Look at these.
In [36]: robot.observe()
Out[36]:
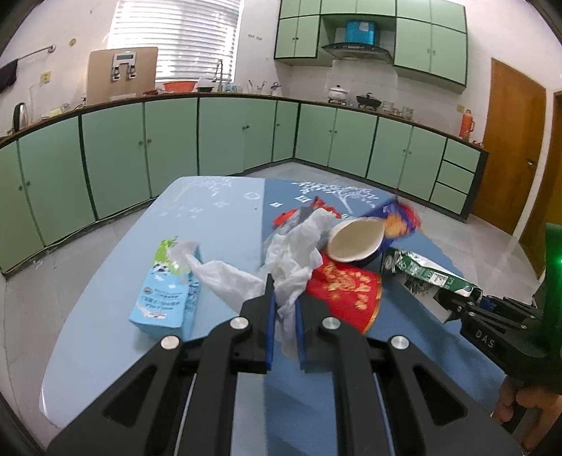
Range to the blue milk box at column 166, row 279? About 0.7 ft.
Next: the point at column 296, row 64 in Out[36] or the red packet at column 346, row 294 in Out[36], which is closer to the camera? The red packet at column 346, row 294 in Out[36].
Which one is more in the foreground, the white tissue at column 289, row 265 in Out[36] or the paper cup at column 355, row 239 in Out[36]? The white tissue.
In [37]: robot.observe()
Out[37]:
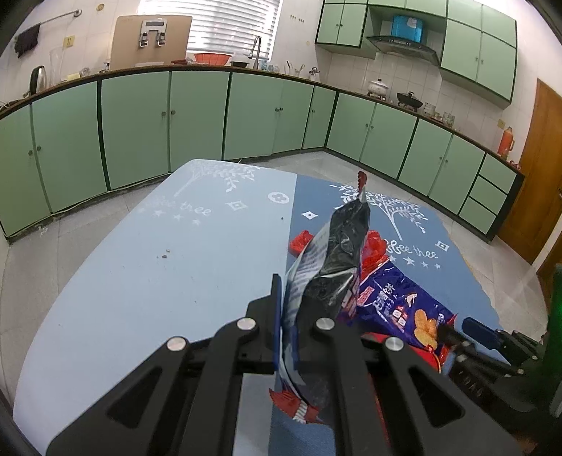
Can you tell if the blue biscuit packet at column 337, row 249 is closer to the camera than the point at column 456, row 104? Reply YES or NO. YES.
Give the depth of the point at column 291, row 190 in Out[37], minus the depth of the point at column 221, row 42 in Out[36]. -4.3 ft.
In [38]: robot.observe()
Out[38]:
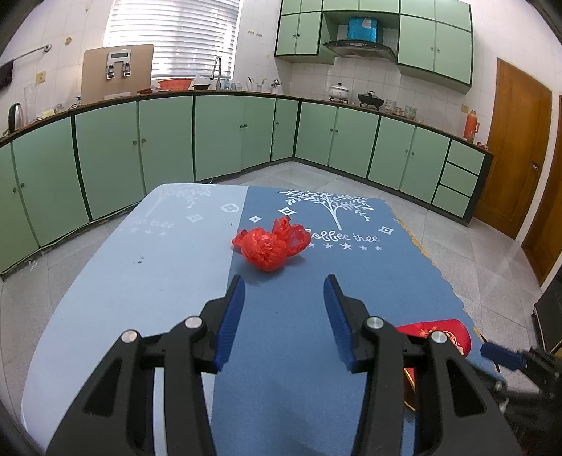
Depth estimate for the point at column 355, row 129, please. About 6.7 ft.
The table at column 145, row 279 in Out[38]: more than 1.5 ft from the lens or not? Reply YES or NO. NO.
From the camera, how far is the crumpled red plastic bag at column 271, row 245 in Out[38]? About 0.9 ft.
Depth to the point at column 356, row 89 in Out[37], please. About 7.9 ft.
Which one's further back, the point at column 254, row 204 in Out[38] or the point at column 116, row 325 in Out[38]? The point at column 254, row 204 in Out[38].
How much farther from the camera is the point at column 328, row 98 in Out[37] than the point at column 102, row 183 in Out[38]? 3.4 ft.
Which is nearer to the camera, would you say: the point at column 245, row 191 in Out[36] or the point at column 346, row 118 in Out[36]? The point at column 245, row 191 in Out[36].
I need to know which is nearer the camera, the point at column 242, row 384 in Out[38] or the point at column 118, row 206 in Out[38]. The point at column 242, row 384 in Out[38].
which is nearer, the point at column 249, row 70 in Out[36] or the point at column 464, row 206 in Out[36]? The point at column 464, row 206 in Out[36].
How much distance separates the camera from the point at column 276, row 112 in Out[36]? About 6.9 ft.
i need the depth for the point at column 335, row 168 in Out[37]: About 6.9 ft.
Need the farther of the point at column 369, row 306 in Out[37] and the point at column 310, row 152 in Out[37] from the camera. The point at column 310, row 152 in Out[37].
